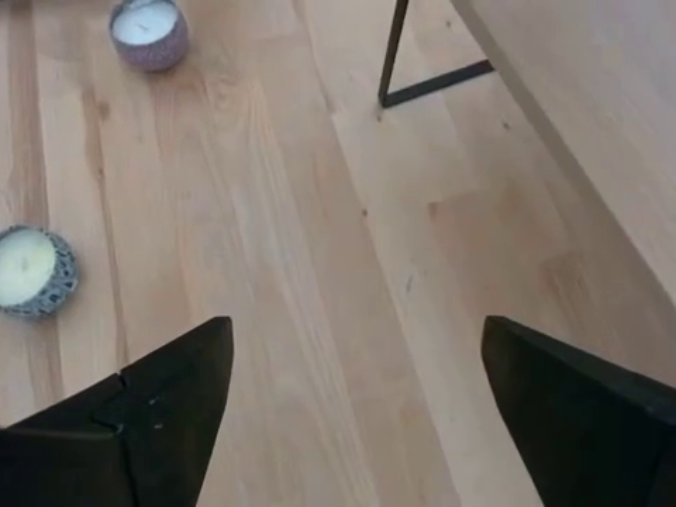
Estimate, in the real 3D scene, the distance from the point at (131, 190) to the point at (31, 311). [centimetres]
11.3 cm
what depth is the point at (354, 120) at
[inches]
14.7 in
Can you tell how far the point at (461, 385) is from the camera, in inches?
12.1 in
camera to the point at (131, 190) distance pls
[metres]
0.349 m
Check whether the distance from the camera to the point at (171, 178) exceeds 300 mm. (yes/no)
Yes
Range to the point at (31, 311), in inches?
11.6 in
